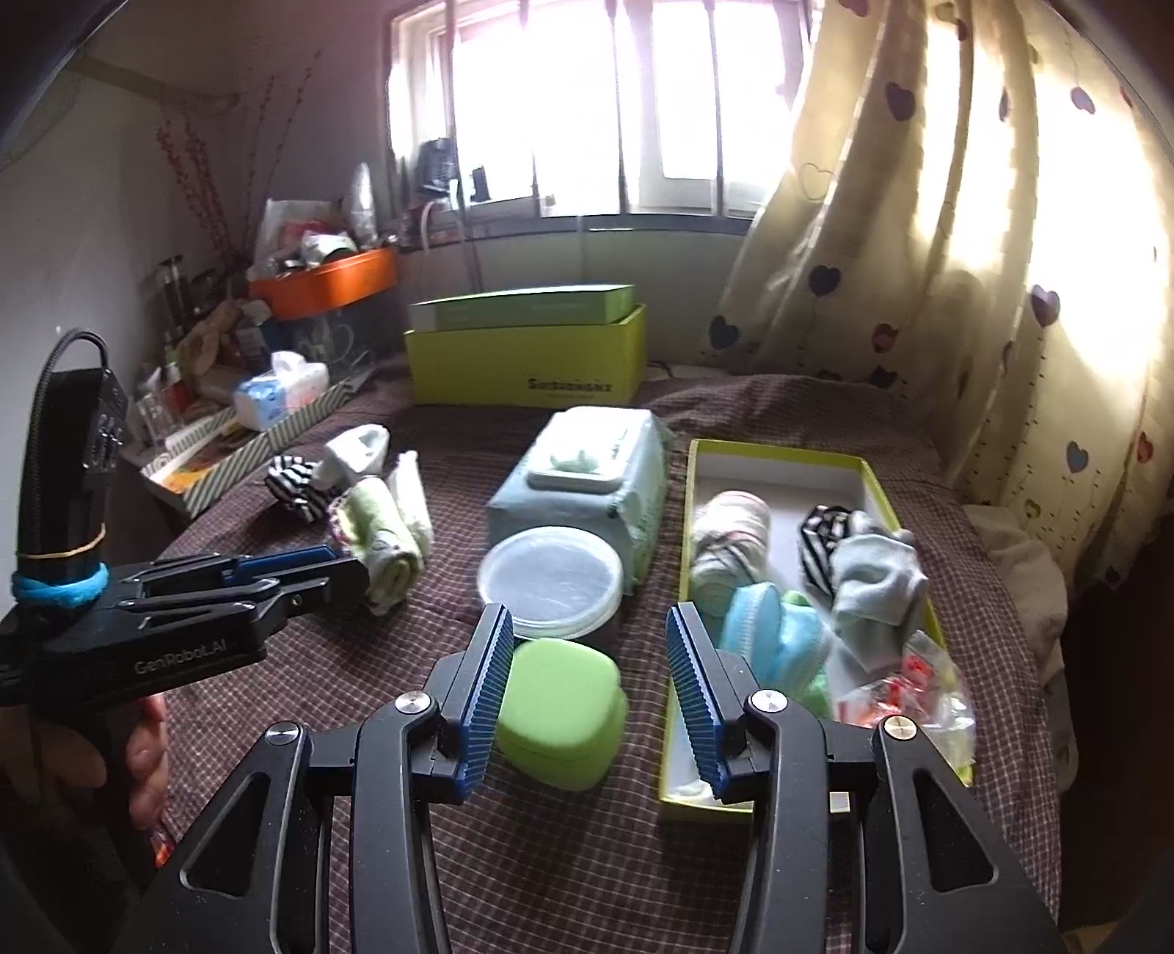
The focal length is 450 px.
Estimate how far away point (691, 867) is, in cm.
14.5
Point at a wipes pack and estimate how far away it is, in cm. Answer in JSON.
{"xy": [579, 485], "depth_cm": 27.7}
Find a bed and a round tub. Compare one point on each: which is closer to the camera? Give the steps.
Bed: at (557, 845), depth ~ 15.9 cm
Round tub: at (549, 580), depth ~ 21.8 cm
Depths: 15.9 < 21.8
Answer: bed
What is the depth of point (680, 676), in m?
0.10
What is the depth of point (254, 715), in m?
0.20
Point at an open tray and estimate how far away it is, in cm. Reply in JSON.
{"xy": [869, 485], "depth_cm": 31.6}
